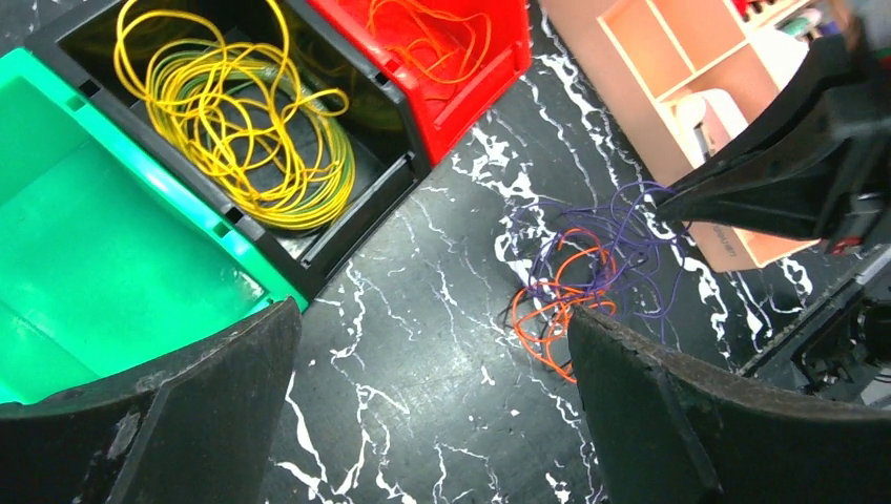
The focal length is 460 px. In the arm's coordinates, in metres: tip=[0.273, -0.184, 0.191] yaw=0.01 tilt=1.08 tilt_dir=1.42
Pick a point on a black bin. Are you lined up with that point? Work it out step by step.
Black bin: pixel (73, 42)
Where the gripper would land if lowered vertically: (357, 323)
Error right in the image ~ -0.154 m
Error up in the image ~ 0.131 m
Image right, in the arm's axes = (cos(yaw), sin(yaw)) = (cos(0.01), sin(0.01)) = (1.000, 0.010)
Image up, in the arm's axes = (-sin(yaw), cos(yaw)) = (-0.010, 1.000)
Move = error right * image right + error up * image up = -0.154 * (1.000, 0.010) + 0.131 * (-0.010, 1.000) = (-0.155, 0.129) m
Goal = tip + move = (0.273, -0.184) + (-0.155, 0.129) = (0.118, -0.055) m
Length of the move = sqrt((-0.155)**2 + 0.129**2) = 0.202 m
Lined up (within 0.02 m)? 0.202 >= 0.02, so no
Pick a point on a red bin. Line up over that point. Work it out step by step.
Red bin: pixel (447, 46)
Where the gripper would land if lowered vertically: (357, 323)
Error right in the image ~ 0.061 m
Error up in the image ~ 0.217 m
Image right, in the arm's axes = (cos(yaw), sin(yaw)) = (cos(0.01), sin(0.01)) = (1.000, 0.010)
Image up, in the arm's axes = (-sin(yaw), cos(yaw)) = (-0.010, 1.000)
Move = error right * image right + error up * image up = 0.061 * (1.000, 0.010) + 0.217 * (-0.010, 1.000) = (0.059, 0.218) m
Goal = tip + move = (0.273, -0.184) + (0.059, 0.218) = (0.332, 0.034) m
Length of the move = sqrt(0.059**2 + 0.218**2) = 0.226 m
Lined up before moving (within 0.02 m)? 0.226 >= 0.02, so no
